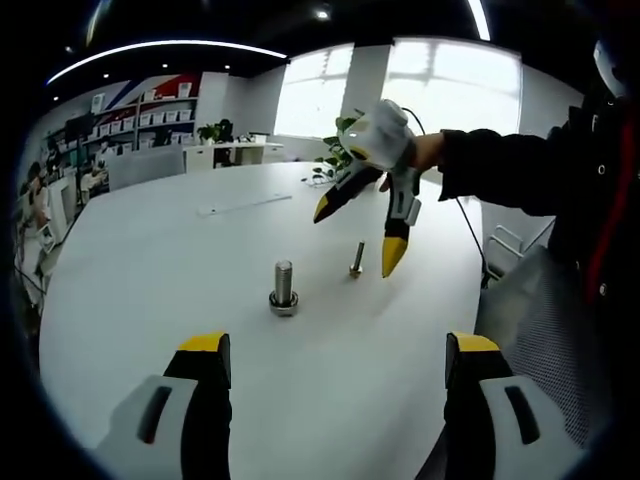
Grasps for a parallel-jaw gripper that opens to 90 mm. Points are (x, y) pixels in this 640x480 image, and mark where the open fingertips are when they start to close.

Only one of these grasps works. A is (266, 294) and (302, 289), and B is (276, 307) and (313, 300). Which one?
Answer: A

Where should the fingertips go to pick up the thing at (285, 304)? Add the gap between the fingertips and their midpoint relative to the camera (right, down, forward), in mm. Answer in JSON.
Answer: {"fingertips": [[260, 286], [305, 287]], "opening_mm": 51, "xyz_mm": [-53, 49, 232]}

